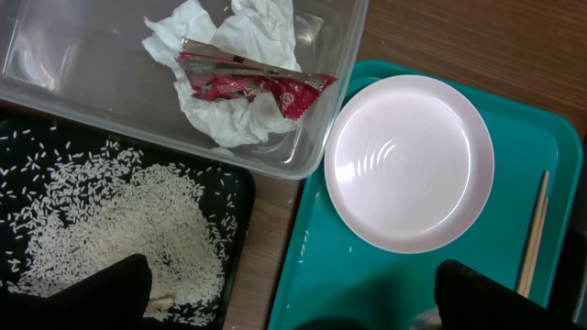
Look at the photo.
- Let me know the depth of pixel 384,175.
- Roughly 326 millimetres.
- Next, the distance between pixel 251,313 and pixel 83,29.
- Roughly 340 millimetres.
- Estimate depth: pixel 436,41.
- Roughly 339 millimetres.
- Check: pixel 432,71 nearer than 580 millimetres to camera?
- Yes.
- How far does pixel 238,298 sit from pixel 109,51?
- Roughly 287 millimetres.
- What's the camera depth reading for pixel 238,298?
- Roughly 315 millimetres.
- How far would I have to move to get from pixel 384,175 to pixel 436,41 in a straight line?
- Roughly 166 millimetres.
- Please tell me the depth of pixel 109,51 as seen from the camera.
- Roughly 300 millimetres.
